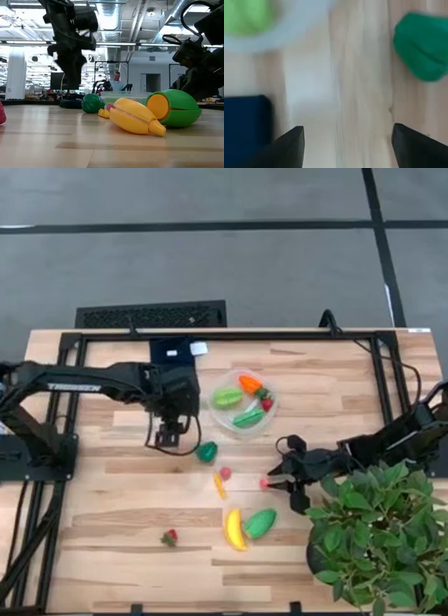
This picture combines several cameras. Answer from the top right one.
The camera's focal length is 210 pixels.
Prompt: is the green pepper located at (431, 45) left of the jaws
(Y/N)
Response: N

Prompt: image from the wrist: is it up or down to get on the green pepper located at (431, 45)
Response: up

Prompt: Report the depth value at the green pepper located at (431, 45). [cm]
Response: 14.3

